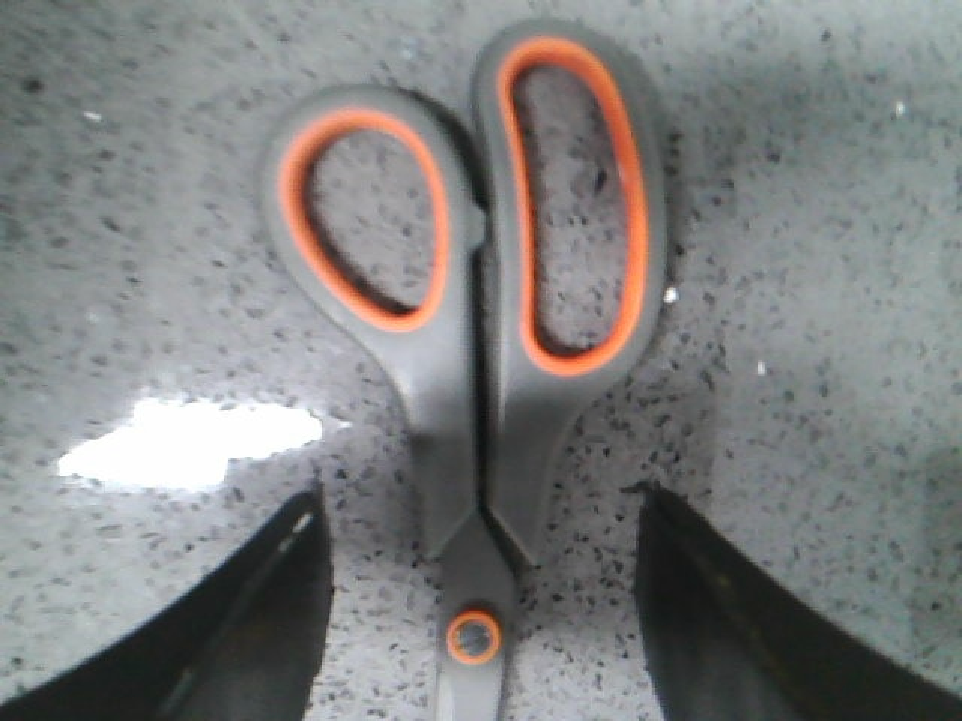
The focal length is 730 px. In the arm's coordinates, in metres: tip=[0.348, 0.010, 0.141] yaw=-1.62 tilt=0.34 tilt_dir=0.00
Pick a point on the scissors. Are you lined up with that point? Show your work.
Scissors: at (481, 344)
Going straight down, the gripper lands at: (491, 506)
Offset right in the picture ~ -0.001 m
Offset up in the picture ~ 0.031 m
Picture right, in the arm's axes = (cos(yaw), sin(yaw)) = (cos(-1.62), sin(-1.62)) = (-0.049, -0.999)
Picture up, in the arm's axes = (-sin(yaw), cos(yaw)) = (0.999, -0.049)
Move = offset right * picture right + offset up * picture up = -0.001 * (-0.049, -0.999) + 0.031 * (0.999, -0.049) = (0.031, -0.001) m
Target = tip + move = (0.348, 0.010) + (0.031, -0.001) = (0.379, 0.009) m
Length of the move = sqrt(0.031**2 + (-0.001)**2) = 0.031 m
Lined up (within 0.02 m)? 0.031 >= 0.02, so no
